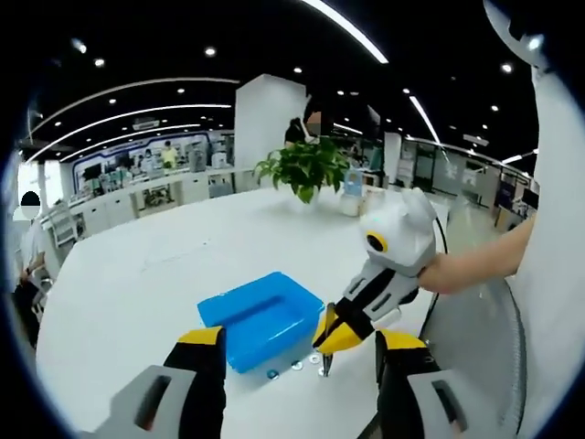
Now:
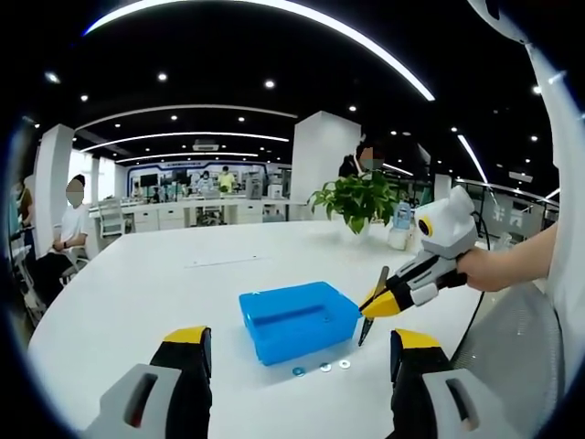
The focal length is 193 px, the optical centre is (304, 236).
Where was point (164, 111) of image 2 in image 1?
[102, 96]
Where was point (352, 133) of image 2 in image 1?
[296, 95]
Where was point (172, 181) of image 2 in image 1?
[116, 167]
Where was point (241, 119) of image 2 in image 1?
[181, 90]
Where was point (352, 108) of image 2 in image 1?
[297, 70]
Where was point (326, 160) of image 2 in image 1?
[271, 123]
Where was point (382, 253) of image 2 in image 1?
[335, 222]
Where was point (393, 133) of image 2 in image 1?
[340, 92]
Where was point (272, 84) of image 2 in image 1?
[213, 51]
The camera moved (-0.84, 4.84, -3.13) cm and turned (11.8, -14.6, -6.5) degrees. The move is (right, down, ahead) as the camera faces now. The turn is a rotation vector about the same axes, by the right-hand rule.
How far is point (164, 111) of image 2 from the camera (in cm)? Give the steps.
Match in image 1: (102, 96)
Lens distortion: too large to triangulate
Depth by eye: about 242.5 cm
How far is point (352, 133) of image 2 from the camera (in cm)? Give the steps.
Match in image 1: (296, 95)
Lens distortion: too large to triangulate
Depth by eye: about 298.8 cm
